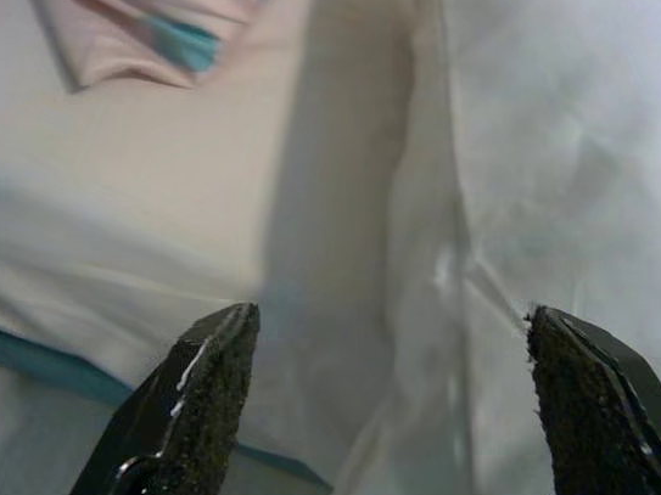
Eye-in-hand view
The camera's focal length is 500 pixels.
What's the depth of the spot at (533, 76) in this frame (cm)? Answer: 20.5 cm.
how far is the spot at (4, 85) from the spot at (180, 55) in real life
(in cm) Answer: 9.1 cm.
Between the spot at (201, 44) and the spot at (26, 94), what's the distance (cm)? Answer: 9.5 cm.
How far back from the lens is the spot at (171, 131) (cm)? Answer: 27.0 cm.
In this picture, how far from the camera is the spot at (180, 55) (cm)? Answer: 27.8 cm.
